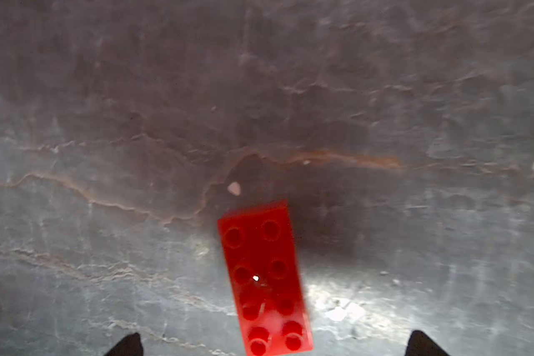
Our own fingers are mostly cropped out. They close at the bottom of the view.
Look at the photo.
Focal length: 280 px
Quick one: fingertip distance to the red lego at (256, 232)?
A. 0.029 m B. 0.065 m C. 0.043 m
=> C.
